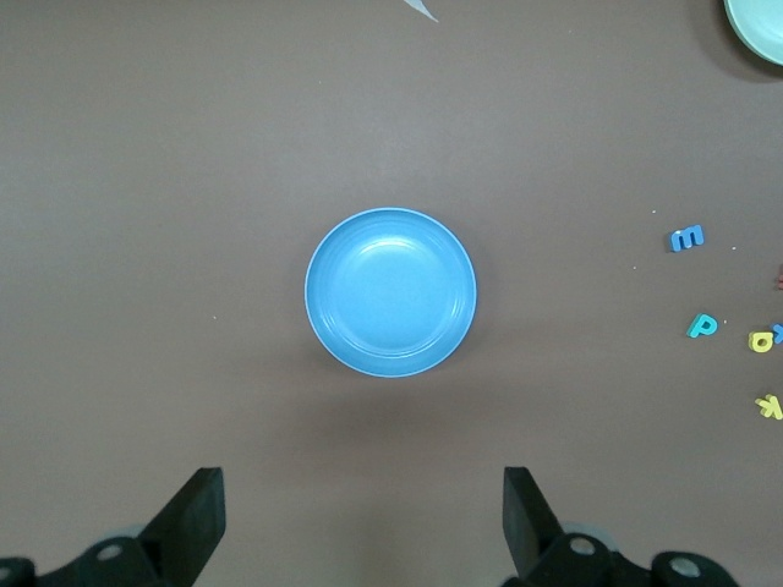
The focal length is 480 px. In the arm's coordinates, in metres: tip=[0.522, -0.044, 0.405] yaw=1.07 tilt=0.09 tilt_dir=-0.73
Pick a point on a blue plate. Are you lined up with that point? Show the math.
Blue plate: pixel (389, 284)
Going straight down, the gripper lands at: (393, 293)
Offset right in the image ≈ -0.004 m
Offset up in the image ≈ 0.010 m
Image right, in the arm's axes = (cos(yaw), sin(yaw)) = (cos(1.07), sin(1.07)) = (0.480, 0.877)
Image up, in the arm's axes = (-sin(yaw), cos(yaw)) = (-0.877, 0.480)
Move = offset right · image right + offset up · image up = -0.004 · (0.480, 0.877) + 0.010 · (-0.877, 0.480) = (-0.011, 0.001) m
New position = tip + move = (0.522, -0.044) + (-0.011, 0.001) = (0.511, -0.043) m
Length of the move = √((-0.011)² + 0.001²) = 0.011 m
Lined up (within 0.02 m)? 0.011 < 0.02, so yes
